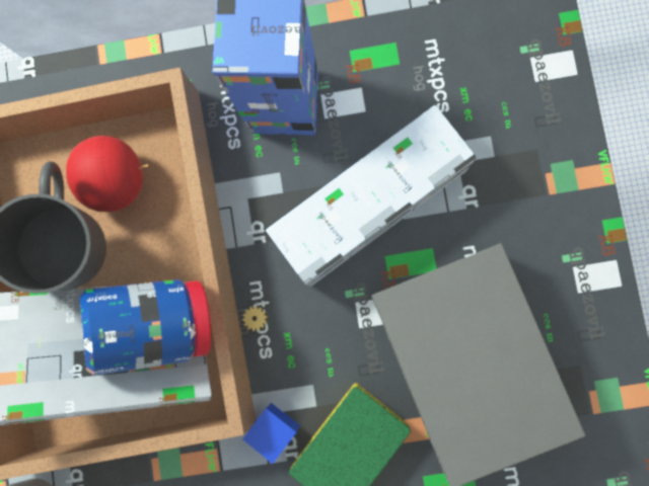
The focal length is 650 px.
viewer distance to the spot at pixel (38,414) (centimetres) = 58.4
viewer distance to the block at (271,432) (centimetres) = 66.7
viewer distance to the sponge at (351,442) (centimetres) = 66.8
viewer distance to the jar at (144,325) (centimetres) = 58.1
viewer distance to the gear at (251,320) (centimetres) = 70.5
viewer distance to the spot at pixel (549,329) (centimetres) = 70.0
